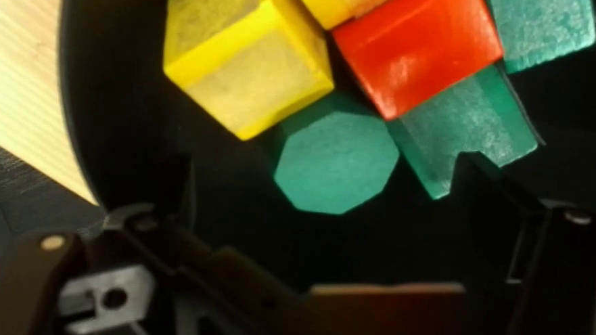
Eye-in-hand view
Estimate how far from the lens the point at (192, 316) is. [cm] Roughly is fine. 9cm.
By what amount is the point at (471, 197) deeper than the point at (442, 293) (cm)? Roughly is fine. 6cm.
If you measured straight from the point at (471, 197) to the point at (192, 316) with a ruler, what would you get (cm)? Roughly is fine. 10cm.
